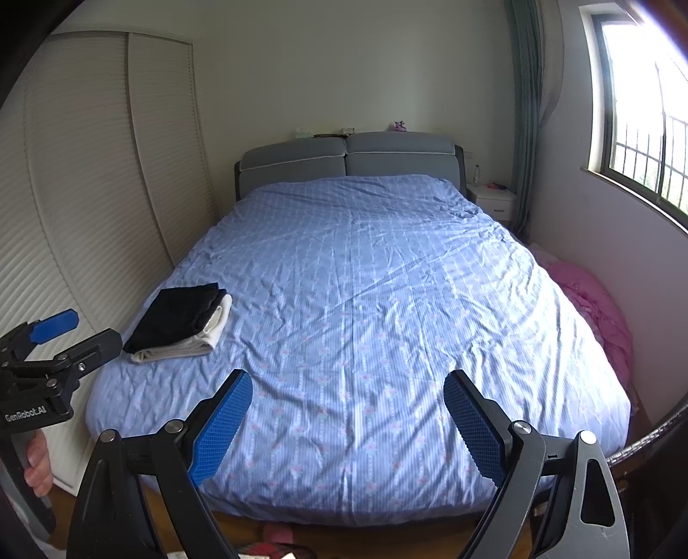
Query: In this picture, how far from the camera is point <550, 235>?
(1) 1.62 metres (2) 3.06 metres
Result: 1
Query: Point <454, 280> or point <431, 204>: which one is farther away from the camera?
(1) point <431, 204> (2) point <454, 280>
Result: 1
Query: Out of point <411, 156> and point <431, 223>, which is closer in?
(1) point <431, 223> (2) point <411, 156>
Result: 1
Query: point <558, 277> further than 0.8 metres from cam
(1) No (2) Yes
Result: 2
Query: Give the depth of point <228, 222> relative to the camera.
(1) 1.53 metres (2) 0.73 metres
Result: 1
